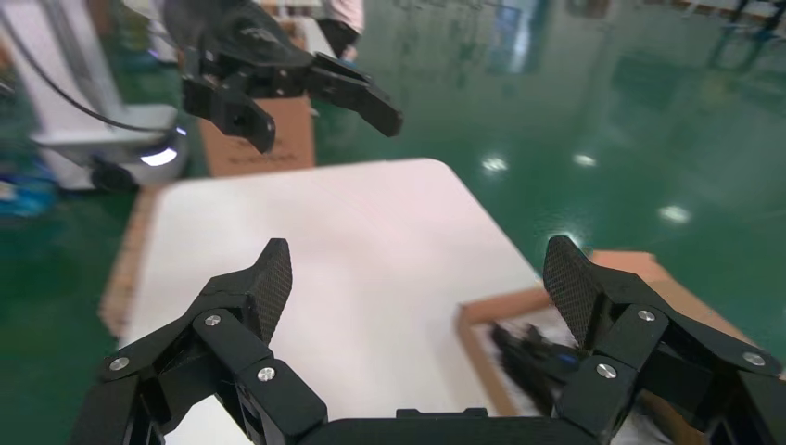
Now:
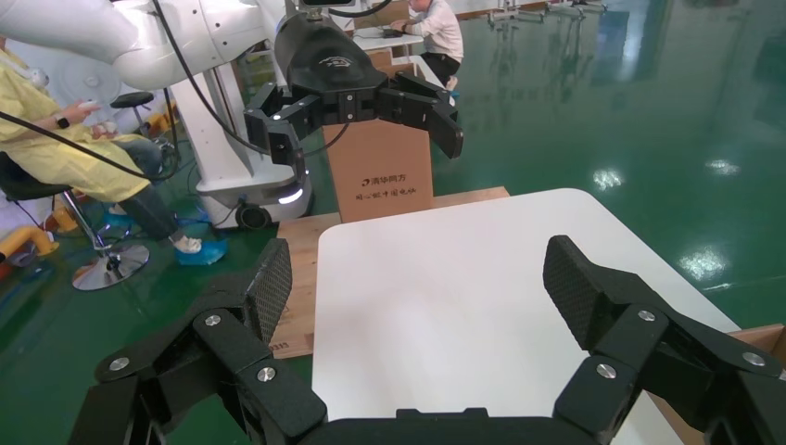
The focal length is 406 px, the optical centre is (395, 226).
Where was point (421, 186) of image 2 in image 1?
[301, 154]
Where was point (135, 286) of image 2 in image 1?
out of view
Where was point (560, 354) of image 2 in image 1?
[393, 317]
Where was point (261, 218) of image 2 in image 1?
[121, 179]
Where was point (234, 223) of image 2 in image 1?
[89, 185]
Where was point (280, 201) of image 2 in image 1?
[146, 162]
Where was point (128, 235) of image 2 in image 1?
out of view
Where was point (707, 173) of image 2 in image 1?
[574, 163]
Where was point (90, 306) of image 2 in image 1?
out of view
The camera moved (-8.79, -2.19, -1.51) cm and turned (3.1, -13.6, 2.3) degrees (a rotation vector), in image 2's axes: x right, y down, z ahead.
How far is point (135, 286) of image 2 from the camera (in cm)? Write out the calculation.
In image 1: out of view, so can't triangulate
Estimated depth ≈ 196.5 cm
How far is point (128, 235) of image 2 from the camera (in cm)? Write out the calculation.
In image 1: out of view, so can't triangulate
Estimated depth ≈ 224.7 cm
